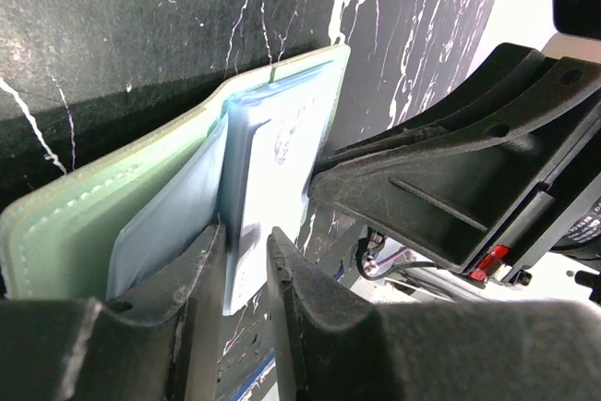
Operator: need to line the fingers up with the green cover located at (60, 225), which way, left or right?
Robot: From what I can see, left.
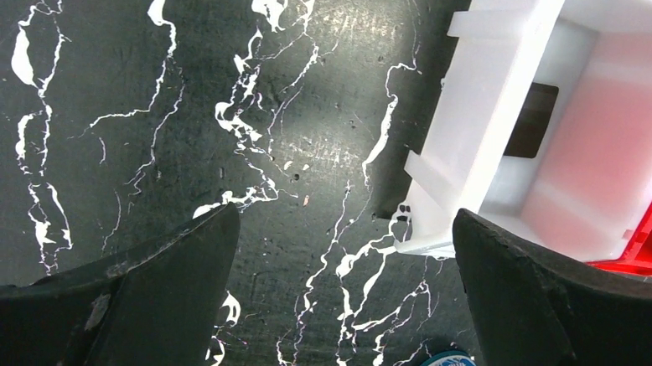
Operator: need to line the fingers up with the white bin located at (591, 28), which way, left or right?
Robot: From what I can see, right.
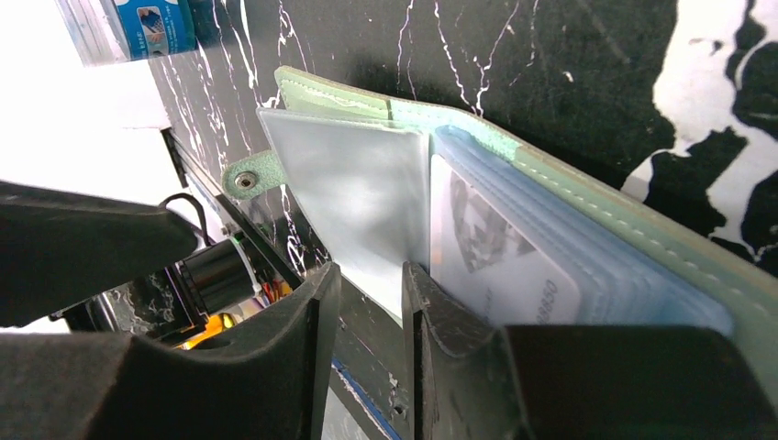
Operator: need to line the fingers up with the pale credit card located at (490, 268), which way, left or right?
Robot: From what I can see, right.
